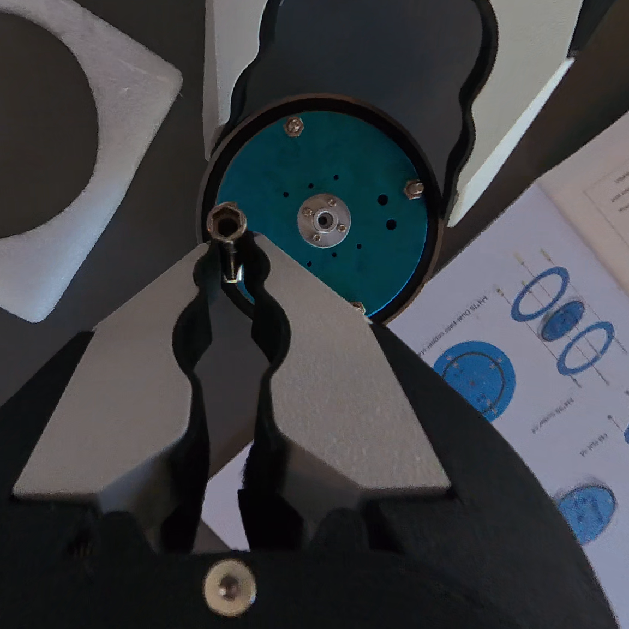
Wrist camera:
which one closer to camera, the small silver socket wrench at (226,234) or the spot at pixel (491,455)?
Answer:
spot at pixel (491,455)
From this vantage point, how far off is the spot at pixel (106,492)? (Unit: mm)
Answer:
61
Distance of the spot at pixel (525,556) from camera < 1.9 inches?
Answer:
no
